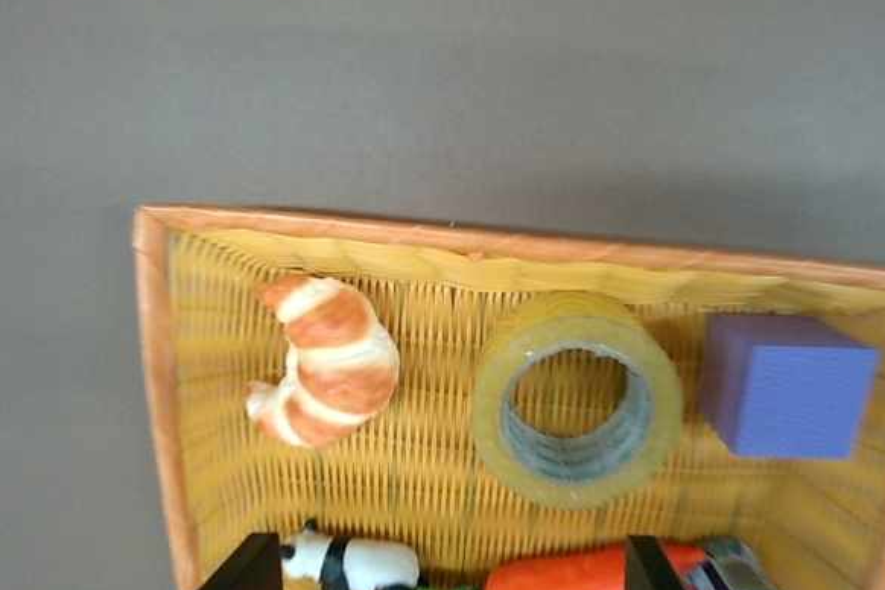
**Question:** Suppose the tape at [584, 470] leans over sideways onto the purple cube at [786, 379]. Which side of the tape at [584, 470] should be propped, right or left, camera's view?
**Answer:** right

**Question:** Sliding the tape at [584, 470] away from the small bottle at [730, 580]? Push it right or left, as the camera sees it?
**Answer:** left

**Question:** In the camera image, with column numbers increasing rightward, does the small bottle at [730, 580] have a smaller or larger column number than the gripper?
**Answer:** larger

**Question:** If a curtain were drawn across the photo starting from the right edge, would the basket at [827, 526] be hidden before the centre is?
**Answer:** yes

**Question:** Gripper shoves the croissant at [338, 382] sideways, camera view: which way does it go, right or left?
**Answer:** left

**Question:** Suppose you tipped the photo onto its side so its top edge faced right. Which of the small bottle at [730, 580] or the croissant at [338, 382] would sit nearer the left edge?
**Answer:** the small bottle

